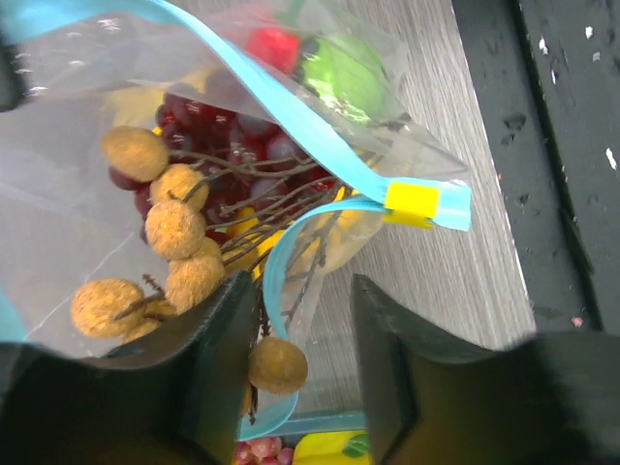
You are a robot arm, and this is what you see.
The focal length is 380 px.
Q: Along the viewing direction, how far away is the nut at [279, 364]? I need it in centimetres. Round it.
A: Roughly 13 cm.
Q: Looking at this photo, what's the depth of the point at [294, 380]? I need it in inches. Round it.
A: Roughly 5 in from the viewpoint.
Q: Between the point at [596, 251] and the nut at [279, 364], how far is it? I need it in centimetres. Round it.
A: Roughly 26 cm.
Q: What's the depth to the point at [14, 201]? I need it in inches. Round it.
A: Close to 17 in.
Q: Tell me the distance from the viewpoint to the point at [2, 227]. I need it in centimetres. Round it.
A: Around 43 cm.
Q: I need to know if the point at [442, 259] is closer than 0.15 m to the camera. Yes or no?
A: No
